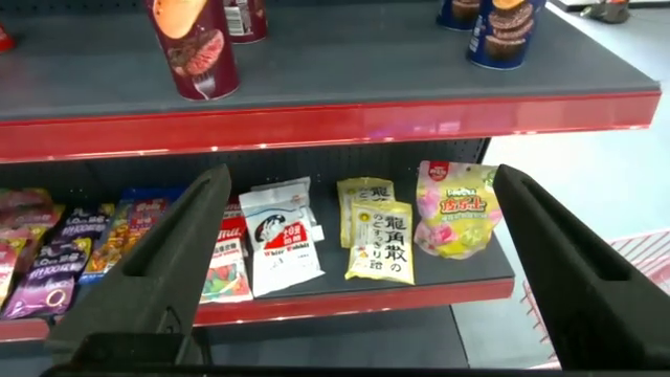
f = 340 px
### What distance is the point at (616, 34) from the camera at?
2.982 meters

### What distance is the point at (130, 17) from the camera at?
0.533 meters

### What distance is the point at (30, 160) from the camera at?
0.341 meters

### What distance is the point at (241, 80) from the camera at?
0.370 meters

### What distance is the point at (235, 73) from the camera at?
0.349 meters

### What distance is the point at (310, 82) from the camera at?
0.368 meters

